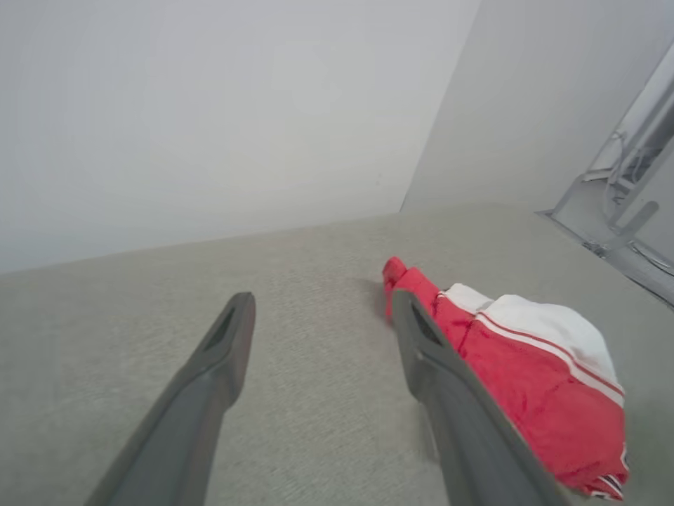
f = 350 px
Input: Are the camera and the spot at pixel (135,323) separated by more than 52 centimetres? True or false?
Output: false
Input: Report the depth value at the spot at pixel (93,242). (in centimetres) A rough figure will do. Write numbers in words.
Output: forty-eight centimetres
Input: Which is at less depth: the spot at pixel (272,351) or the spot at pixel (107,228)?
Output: the spot at pixel (272,351)
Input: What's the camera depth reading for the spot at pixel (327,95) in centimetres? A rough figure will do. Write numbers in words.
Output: fifty-four centimetres
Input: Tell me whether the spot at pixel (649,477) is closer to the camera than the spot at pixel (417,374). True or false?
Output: false
